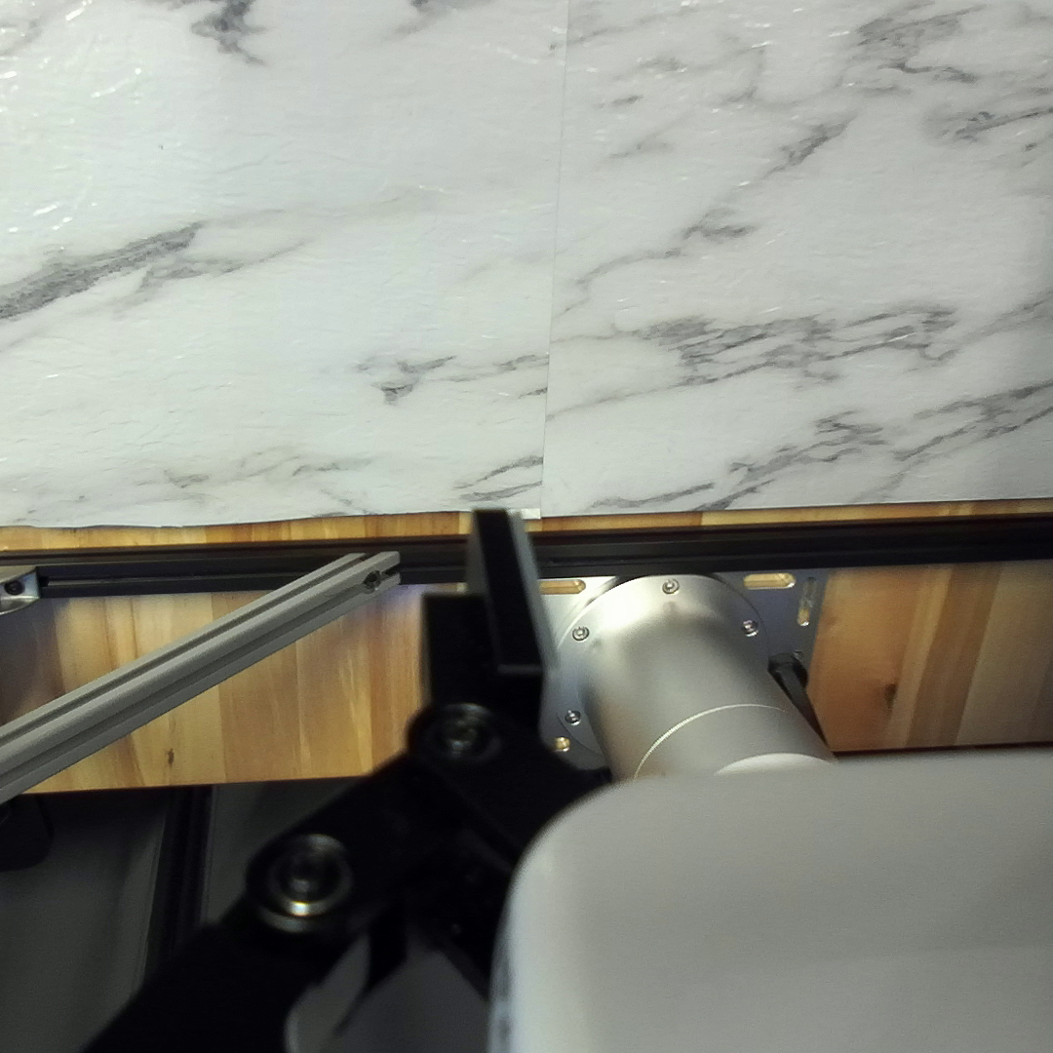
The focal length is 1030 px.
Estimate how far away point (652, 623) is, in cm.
53.4
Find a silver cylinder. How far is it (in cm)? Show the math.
Pixel: (666, 678)
Edge pixels: (598, 742), (760, 653)
Span in the image = √((760 - 598)² + (742 - 653)²) = 185 px
Physical span ≈ 9.2 cm
Depth = focal length × physical span / span in the image = 1030 × 9.2 / 185 = 51.2 cm
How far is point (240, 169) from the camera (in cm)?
46.8
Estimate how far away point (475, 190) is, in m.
0.480
